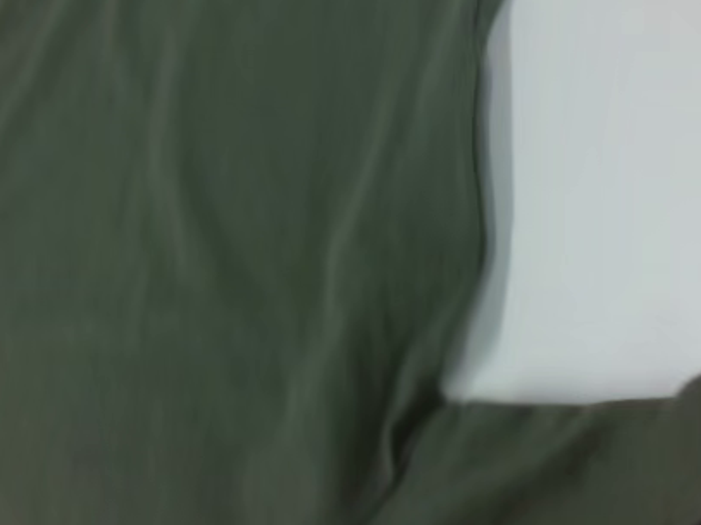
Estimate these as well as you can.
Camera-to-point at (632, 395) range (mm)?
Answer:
260 millimetres
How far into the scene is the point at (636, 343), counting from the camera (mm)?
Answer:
264 millimetres
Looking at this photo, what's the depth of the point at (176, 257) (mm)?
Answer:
348 millimetres
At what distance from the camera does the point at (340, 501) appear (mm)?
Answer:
283 millimetres
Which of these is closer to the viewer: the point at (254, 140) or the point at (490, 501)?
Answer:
The point at (490, 501)
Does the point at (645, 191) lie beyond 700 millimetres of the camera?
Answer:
No
